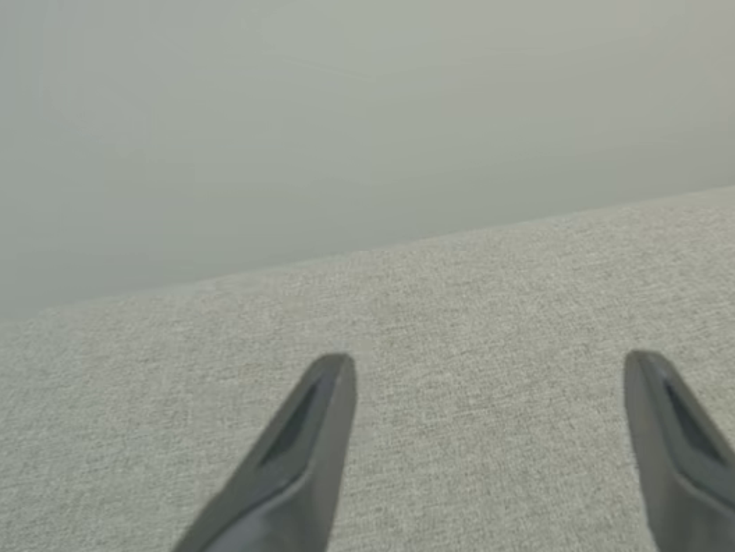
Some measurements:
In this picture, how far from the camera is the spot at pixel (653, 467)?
It's about 8.5 cm away.
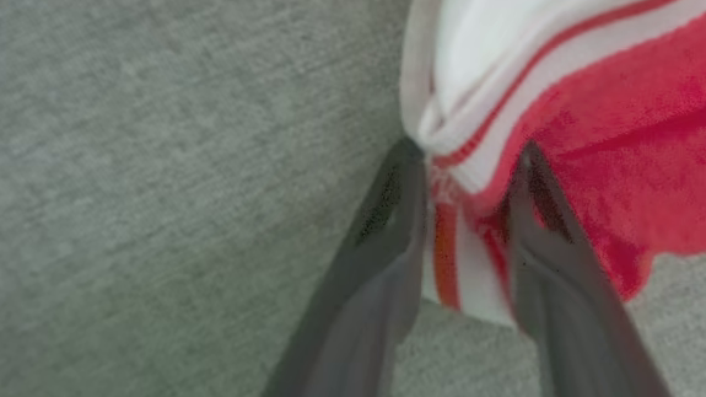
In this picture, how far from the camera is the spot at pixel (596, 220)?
It's about 9.9 cm away.
